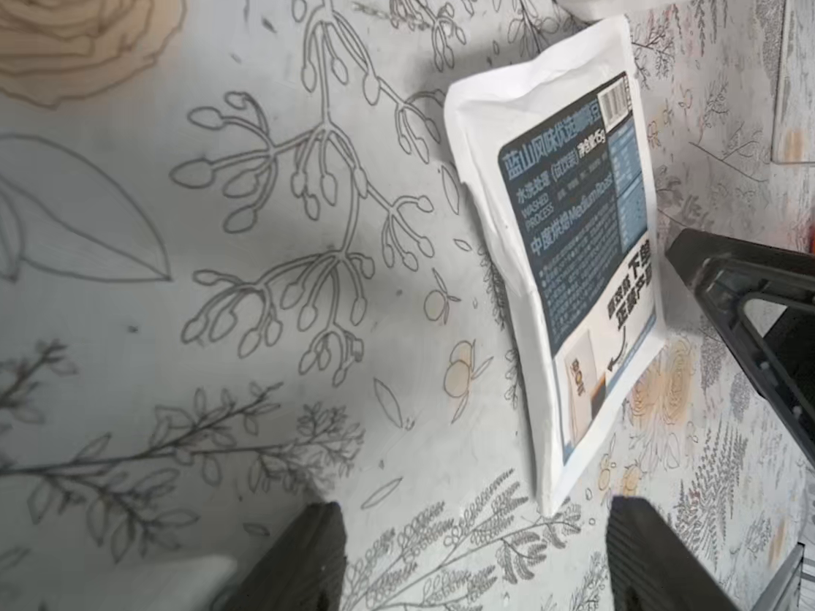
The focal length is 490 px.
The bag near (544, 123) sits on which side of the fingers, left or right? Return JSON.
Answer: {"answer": "right"}
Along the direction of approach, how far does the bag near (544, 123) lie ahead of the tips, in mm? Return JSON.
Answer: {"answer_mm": 68}
